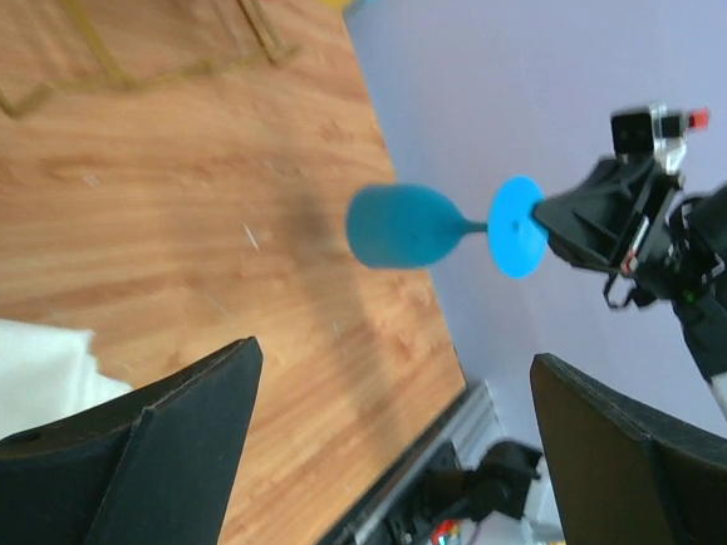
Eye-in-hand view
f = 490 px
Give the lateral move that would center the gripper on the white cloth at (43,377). Looks like 20.4 cm left.
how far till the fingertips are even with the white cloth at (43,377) I'd say 5.6 cm.
